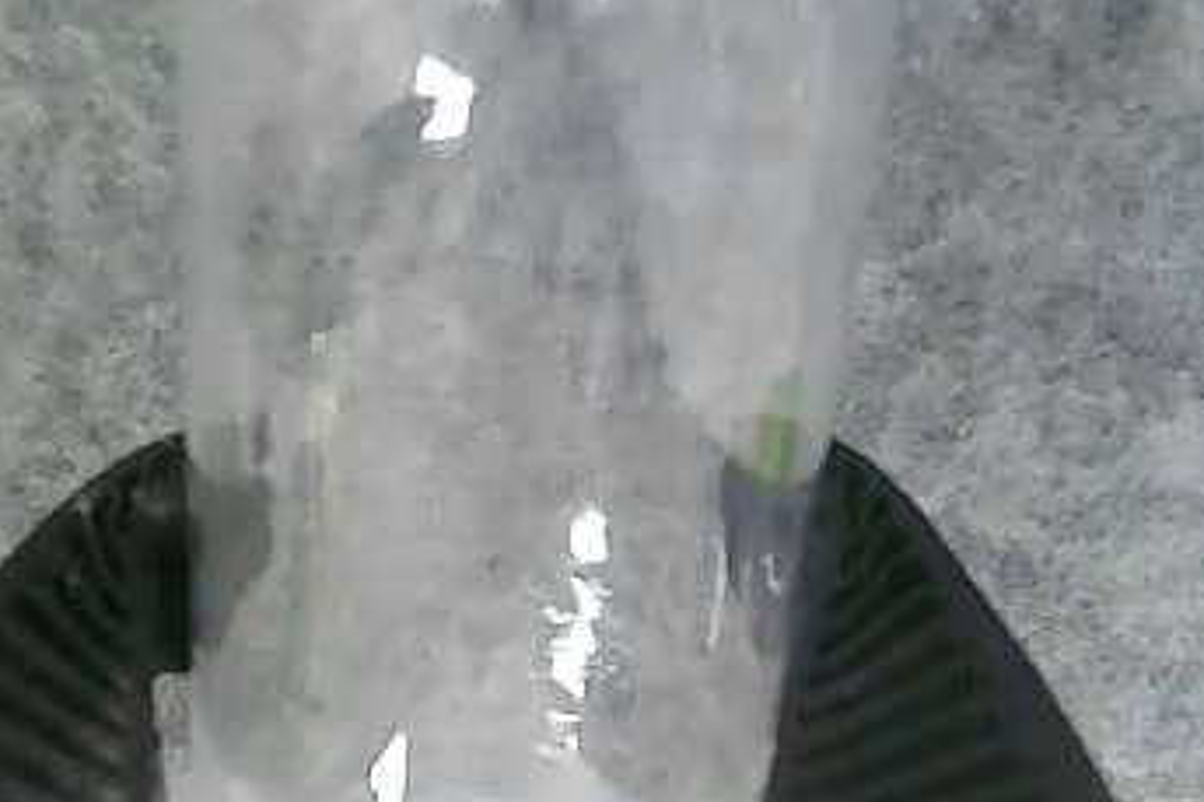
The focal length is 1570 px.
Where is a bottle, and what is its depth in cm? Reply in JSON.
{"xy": [540, 15], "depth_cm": 11.9}
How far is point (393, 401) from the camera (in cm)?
12.9
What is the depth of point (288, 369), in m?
0.128
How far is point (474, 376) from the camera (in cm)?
12.8
